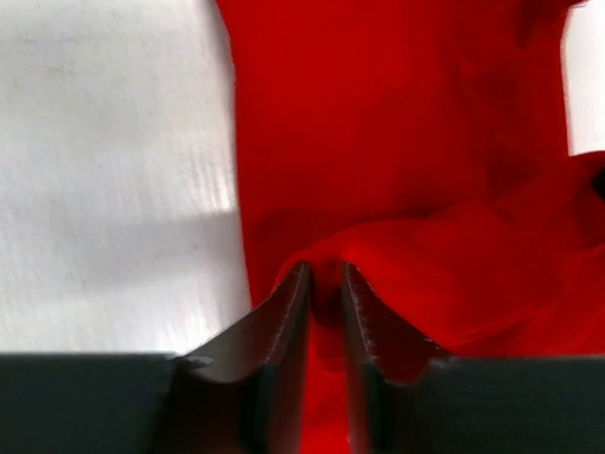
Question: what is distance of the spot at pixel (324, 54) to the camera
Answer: Somewhere near 203 millimetres.

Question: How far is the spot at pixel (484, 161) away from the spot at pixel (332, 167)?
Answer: Around 80 millimetres, point to point.

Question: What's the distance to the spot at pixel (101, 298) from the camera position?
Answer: Roughly 193 millimetres from the viewpoint.

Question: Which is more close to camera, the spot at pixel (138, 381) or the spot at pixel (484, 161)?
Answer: The spot at pixel (138, 381) is nearer the lens.

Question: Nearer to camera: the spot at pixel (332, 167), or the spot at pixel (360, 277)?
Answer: the spot at pixel (360, 277)

